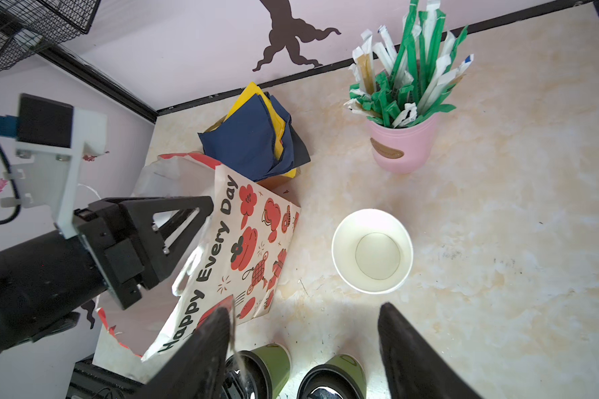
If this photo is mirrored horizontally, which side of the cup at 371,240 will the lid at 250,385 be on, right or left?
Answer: right
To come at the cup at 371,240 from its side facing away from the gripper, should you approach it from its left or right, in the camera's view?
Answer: right
